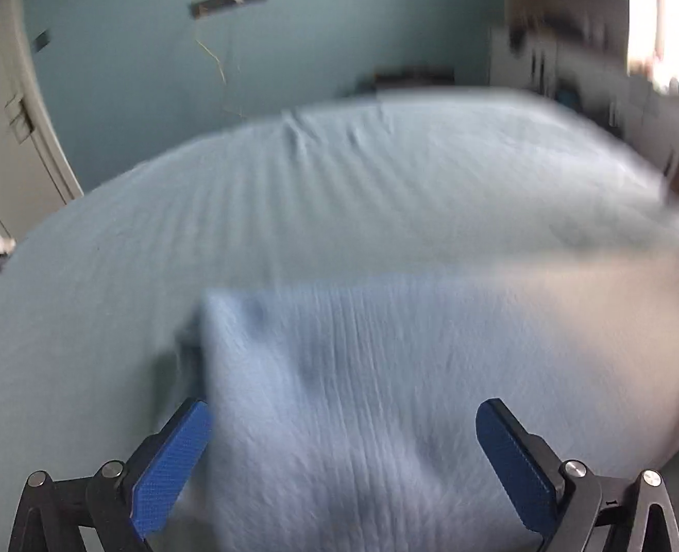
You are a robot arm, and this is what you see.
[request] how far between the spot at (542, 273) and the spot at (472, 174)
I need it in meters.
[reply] 0.264 meters.
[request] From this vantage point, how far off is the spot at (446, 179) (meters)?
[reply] 0.428 meters.
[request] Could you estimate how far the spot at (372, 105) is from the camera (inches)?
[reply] 27.5 inches.
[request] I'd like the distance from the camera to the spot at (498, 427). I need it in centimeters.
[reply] 8.7 centimeters.
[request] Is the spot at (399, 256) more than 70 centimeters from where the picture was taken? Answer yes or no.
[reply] No.
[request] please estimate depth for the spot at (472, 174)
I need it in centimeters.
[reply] 43.6 centimeters.
